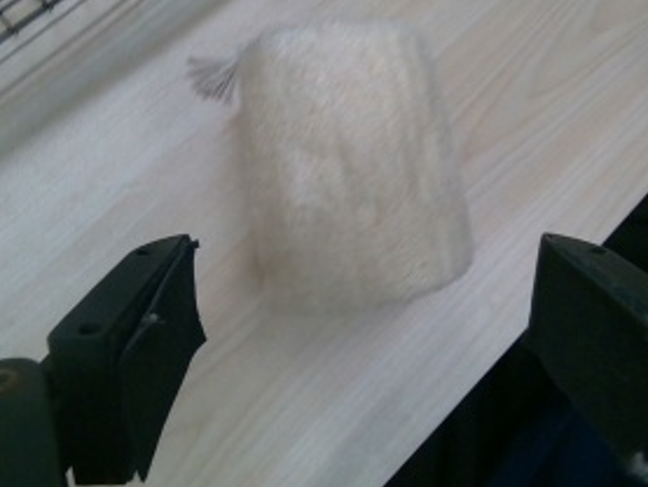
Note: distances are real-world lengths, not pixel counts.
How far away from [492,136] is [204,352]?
14.2cm

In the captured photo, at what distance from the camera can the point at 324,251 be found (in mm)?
132

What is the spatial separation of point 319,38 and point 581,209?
14.8cm

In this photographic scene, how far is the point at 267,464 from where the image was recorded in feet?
0.621

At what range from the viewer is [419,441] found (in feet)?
0.670

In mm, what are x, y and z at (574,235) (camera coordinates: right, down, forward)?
(108, -4, 220)

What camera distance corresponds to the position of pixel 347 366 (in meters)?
0.196

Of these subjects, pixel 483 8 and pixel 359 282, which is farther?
pixel 483 8

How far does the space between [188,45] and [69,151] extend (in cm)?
5.5

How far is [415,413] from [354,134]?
12.3 centimetres

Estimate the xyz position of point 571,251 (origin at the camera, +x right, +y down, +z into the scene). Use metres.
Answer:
(0.044, 0.001, 0.090)

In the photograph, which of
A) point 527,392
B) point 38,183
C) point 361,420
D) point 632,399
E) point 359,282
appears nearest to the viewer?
point 632,399

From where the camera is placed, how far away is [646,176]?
22.9cm

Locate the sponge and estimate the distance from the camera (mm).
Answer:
(354, 174), 131 mm

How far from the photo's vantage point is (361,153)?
5.16 inches

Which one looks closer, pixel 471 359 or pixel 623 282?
pixel 623 282

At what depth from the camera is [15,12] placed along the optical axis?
0.162 metres

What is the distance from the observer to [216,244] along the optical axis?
0.182 metres
